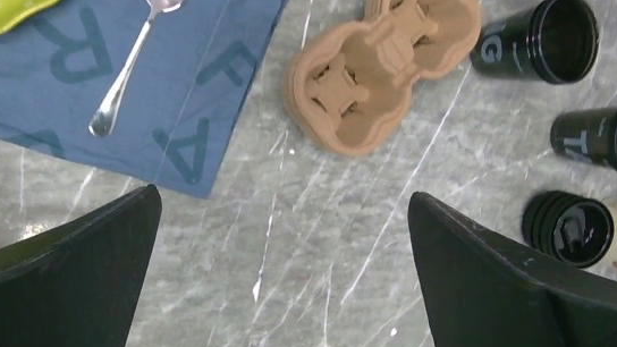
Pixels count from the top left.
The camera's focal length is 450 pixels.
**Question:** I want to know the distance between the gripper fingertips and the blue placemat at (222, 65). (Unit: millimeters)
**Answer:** 278 mm

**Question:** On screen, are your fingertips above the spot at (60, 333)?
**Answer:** yes

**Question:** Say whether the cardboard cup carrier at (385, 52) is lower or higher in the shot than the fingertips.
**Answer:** higher

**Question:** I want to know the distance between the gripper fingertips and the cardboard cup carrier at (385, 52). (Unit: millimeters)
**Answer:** 280 mm

